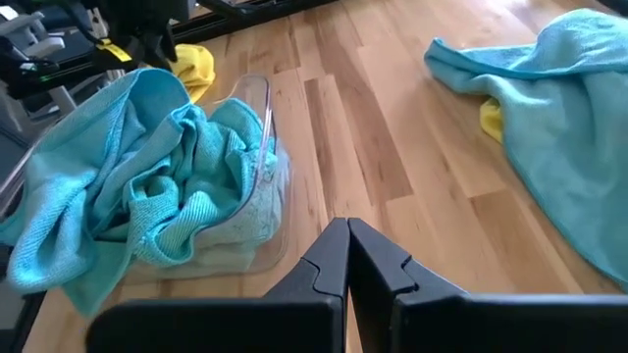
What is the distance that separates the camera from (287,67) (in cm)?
49.8

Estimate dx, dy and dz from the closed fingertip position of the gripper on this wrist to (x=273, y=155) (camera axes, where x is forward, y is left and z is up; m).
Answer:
(0.158, 0.050, 0.037)

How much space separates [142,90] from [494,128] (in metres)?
0.348

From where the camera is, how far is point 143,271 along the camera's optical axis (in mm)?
312

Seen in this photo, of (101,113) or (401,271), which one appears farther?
(101,113)

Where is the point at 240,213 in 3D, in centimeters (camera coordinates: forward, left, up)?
(22.1, 5.5, -2.5)

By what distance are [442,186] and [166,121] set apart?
0.258 m

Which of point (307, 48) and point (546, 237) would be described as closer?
point (546, 237)

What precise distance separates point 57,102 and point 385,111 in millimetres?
1563

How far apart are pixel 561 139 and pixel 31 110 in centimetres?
191.3

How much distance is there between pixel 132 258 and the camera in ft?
0.705

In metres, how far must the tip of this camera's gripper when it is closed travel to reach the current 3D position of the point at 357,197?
0.217

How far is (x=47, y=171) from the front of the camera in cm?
25.7

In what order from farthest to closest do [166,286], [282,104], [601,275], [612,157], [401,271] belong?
[282,104]
[166,286]
[612,157]
[601,275]
[401,271]

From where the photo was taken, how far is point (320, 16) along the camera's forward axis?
57.7cm

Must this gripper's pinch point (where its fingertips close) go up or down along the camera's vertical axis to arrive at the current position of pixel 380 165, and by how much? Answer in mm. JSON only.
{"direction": "up", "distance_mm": 31}

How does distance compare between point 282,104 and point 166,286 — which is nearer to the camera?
point 166,286

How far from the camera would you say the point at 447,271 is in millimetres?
262

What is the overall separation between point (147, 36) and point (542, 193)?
0.459 meters

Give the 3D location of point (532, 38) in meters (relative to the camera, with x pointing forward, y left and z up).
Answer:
(0.409, -0.274, 0.179)

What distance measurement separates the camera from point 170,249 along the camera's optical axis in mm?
210

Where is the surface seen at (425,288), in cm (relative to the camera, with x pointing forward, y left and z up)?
(6.1, -2.0, -2.2)

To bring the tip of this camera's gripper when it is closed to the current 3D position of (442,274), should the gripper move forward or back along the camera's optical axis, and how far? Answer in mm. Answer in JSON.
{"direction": "forward", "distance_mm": 152}

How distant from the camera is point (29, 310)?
33.0cm

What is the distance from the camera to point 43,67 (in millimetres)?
639

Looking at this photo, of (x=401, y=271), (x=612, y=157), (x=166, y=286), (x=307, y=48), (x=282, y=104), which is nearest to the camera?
(x=401, y=271)

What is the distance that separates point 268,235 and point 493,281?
7.21 inches
